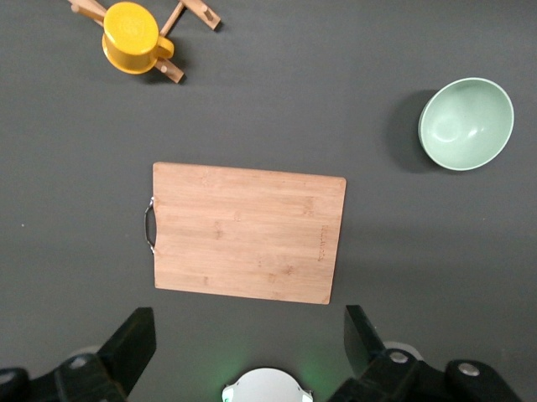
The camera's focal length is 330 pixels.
the cutting board near column 243, row 232 sideways correction - Left: 3.9 centimetres
the cutting board near column 243, row 232 forward separation from the jaw tips along the gripper's pointing direction - 41.1 centimetres
